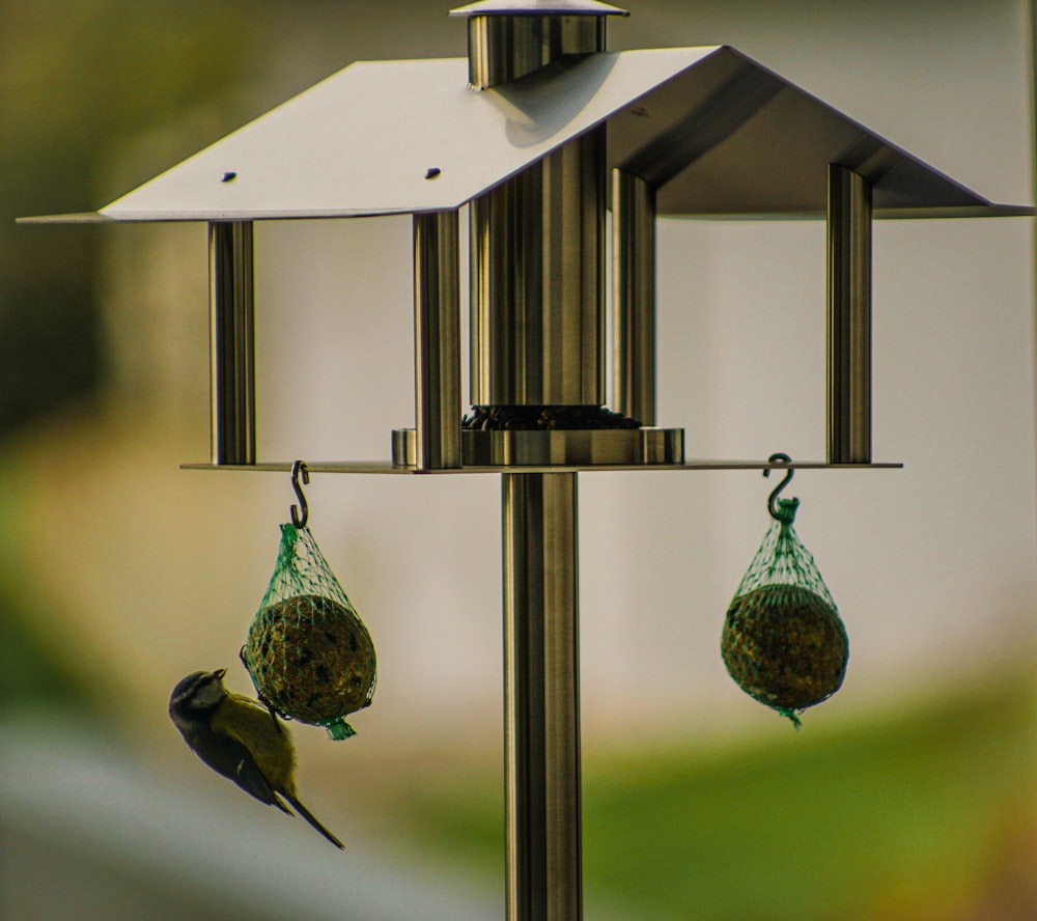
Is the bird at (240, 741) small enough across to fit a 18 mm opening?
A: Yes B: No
B
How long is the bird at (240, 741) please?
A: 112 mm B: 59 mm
A
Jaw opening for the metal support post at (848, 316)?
20 mm
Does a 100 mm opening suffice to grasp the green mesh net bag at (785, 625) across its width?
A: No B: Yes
B
